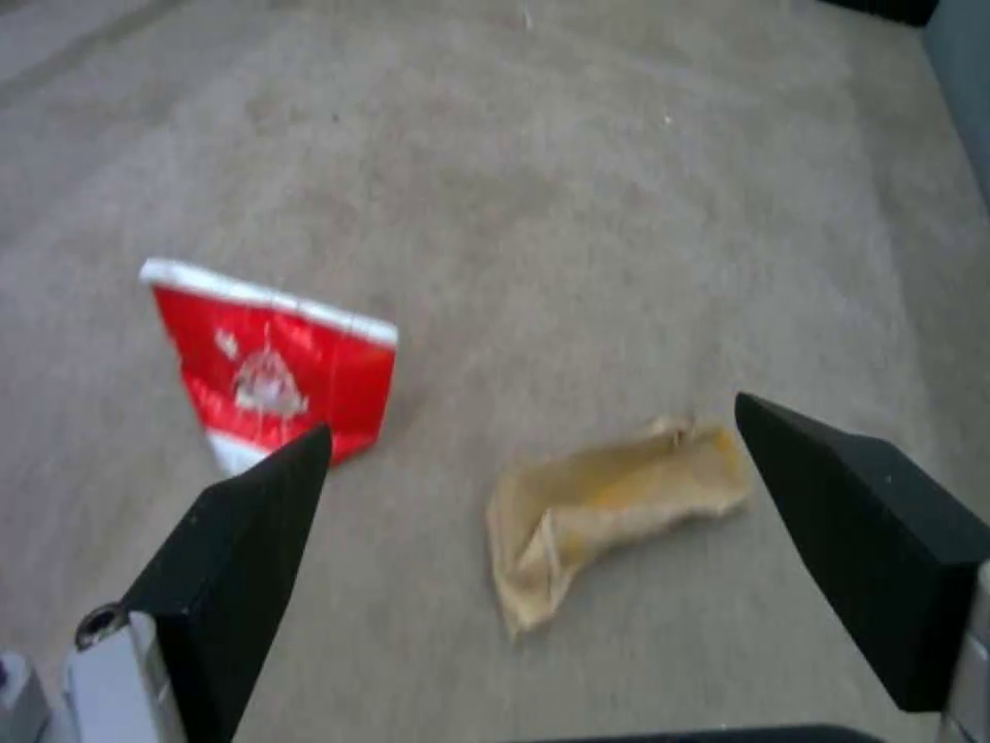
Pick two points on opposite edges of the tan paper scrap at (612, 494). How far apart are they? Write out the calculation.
True size ≈ 16.7 cm
Edges: (490, 567), (725, 427)
Size in pixels = √((725 - 490)² + (567 - 427)²) = 274 px
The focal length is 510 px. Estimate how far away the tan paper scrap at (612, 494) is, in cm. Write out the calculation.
Distance from the camera = focal length × true size / size in pixels = 510 × 16.7 / 274 = 31.1 cm
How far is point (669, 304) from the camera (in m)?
0.469
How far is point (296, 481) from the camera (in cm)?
10.7
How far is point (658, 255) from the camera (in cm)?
50.6
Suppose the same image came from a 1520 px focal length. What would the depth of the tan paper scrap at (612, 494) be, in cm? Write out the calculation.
Distance from the camera = focal length × true size / size in pixels = 1520 × 16.7 / 274 = 92.6 cm
